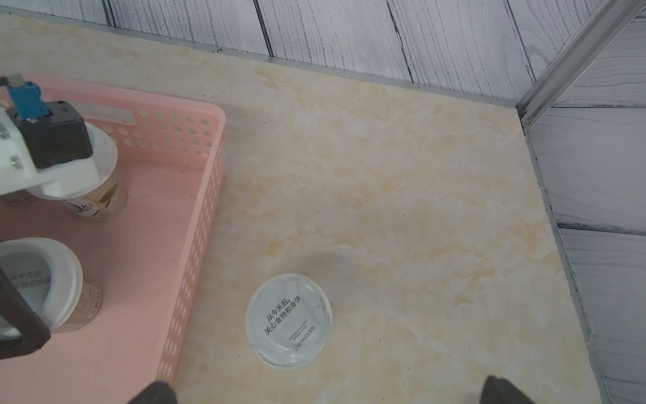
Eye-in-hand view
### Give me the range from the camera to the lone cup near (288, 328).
I'd say 10.2 inches.

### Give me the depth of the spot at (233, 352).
Roughly 11.5 inches.

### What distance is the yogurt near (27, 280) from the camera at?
8.9 inches or so.

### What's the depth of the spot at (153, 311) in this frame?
It's 11.6 inches away.

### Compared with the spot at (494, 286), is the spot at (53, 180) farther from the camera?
no

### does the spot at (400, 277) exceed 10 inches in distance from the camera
yes

